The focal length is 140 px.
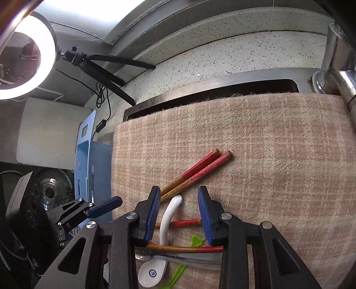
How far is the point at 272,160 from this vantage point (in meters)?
0.095

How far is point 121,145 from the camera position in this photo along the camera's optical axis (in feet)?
0.767

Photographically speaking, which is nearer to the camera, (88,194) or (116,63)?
(88,194)

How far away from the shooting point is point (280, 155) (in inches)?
3.59

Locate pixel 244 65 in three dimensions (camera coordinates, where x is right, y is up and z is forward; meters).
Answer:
(0.095, 0.128, 0.151)

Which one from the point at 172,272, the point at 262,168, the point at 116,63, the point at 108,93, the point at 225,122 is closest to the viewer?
the point at 262,168

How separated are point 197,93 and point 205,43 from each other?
116mm

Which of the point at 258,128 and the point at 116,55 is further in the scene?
the point at 116,55

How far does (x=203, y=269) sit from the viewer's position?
0.120 metres

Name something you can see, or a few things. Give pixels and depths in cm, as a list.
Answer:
- green plastic utensil (197,241): 12.9 cm
- metal spoon (178,259): 13.2 cm
- chopstick (185,222): 13.6 cm
- paired chopsticks (200,171): 13.2 cm

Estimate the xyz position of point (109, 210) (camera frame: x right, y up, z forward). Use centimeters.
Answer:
(-10.0, -8.1, 16.7)

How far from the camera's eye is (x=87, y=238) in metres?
0.052

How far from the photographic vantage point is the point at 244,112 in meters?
0.113

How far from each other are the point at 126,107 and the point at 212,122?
0.258m

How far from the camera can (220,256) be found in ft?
0.363

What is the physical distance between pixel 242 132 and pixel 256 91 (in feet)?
0.252

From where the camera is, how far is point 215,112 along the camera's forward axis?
130 mm

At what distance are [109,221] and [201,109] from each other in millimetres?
288
